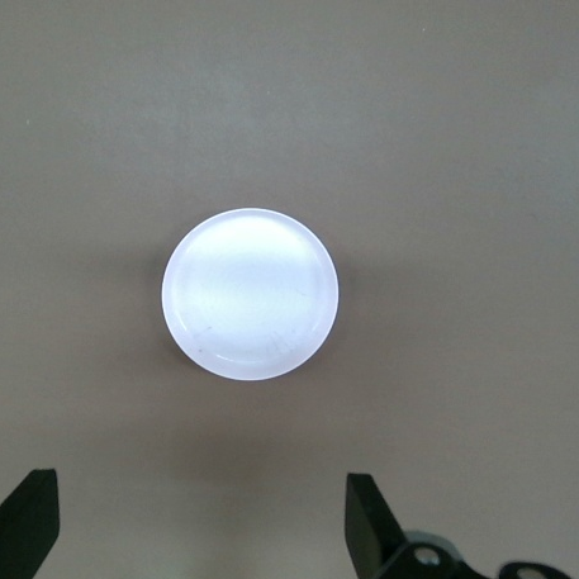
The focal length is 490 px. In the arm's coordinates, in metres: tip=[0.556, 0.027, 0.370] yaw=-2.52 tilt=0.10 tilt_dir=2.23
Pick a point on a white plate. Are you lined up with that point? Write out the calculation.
White plate: pixel (251, 278)
Going straight down, the gripper lands at: (223, 288)
Error right in the image ≈ 0.028 m
Error up in the image ≈ 0.010 m
Image right, in the arm's axes = (cos(yaw), sin(yaw)) = (cos(-2.52), sin(-2.52)) = (-0.813, -0.582)
Image up, in the arm's axes = (-sin(yaw), cos(yaw)) = (0.582, -0.813)
Move = error right × image right + error up × image up = 0.028 × (-0.813, -0.582) + 0.010 × (0.582, -0.813) = (-0.017, -0.024) m
New position = tip + move = (0.556, 0.027) + (-0.017, -0.024) = (0.539, 0.003) m
Length of the move = √((-0.017)² + (-0.024)²) = 0.029 m
Lined up (within 0.02 m)? 0.029 ≥ 0.02, so no
